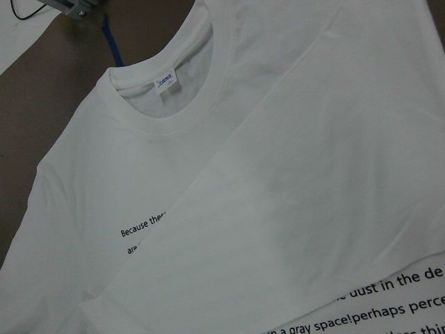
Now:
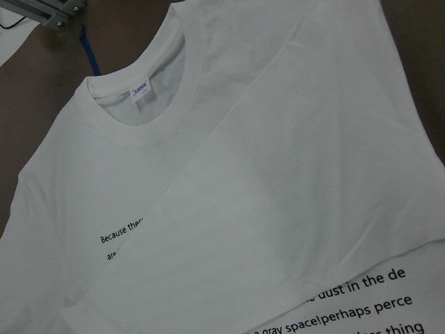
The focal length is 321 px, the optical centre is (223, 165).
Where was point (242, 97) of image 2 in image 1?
[272, 89]
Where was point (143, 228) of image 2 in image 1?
[165, 223]
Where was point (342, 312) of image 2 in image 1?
[374, 311]
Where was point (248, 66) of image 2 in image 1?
[279, 57]
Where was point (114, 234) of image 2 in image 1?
[135, 228]
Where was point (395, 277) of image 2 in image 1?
[431, 276]
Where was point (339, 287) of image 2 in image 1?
[372, 286]
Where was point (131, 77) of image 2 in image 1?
[155, 68]
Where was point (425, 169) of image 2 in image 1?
out of view
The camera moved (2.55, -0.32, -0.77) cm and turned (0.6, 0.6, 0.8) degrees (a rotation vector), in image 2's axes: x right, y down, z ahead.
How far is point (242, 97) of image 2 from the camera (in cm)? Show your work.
Match in image 1: (272, 89)
Lens distortion: small
Corrected for the turn = (272, 89) rotated by (-0.6, -0.6, -0.8) degrees = (267, 92)
Parallax in x = 267 - 242 = 25 px
Pixels from centre = 267 - 223 = 44 px
Depth = (focal length × move right - pixels from centre × move ahead) / parallax = (321 × 2.55 - 44 × (-0.77)) / 25 = (818.55 - (-33.88)) / 25 = 852.43 / 25 = 34.1 cm
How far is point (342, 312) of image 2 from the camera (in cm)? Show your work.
Match in image 1: (374, 311)
Lens distortion: small
Corrected for the turn = (374, 311) rotated by (-0.6, -0.6, -0.8) degrees = (373, 312)
Parallax in x = 373 - 342 = 31 px
Pixels from centre = 373 - 223 = 150 px
Depth = (focal length × move right - pixels from centre × move ahead) / parallax = (321 × 2.55 - 150 × (-0.77)) / 31 = (818.55 - (-115.5)) / 31 = 934.05 / 31 = 30.1 cm
